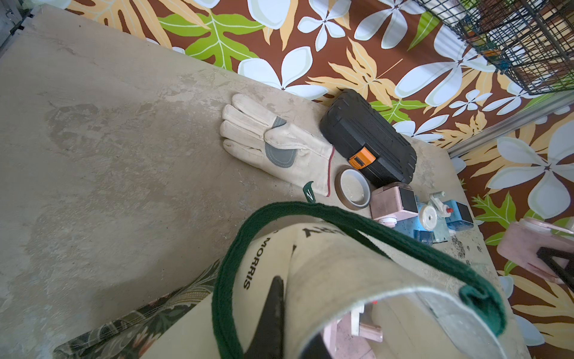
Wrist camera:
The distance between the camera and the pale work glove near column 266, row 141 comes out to 15 inches.
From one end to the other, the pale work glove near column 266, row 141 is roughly 10 inches.
